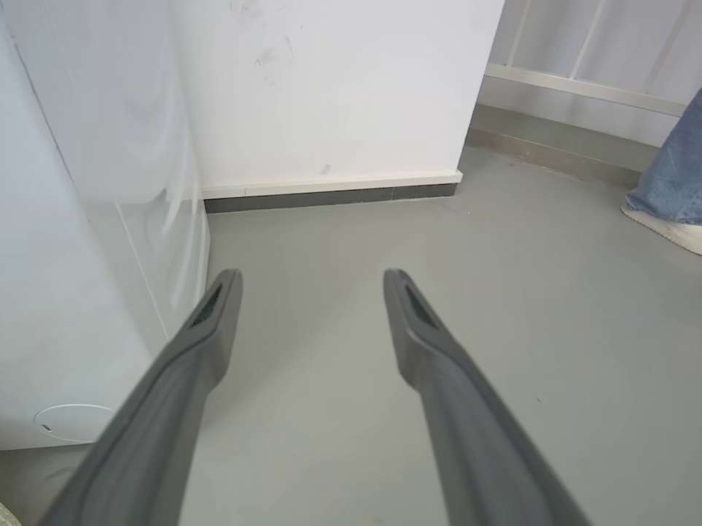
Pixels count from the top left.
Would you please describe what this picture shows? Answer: Two dark grey gripper fingers reach out over a smooth grey floor, with glossy white panelling on the left, a white wall-like surface ahead, and part of a person's leg and shoe on the right.
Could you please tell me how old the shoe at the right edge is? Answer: Sorry, the photo can't show that.
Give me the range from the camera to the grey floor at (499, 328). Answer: 28.7 inches
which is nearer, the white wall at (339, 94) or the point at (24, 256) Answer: The point at (24, 256)
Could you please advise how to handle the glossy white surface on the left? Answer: Touch it gently to avoid scratches.
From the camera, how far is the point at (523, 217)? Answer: 40.8 inches
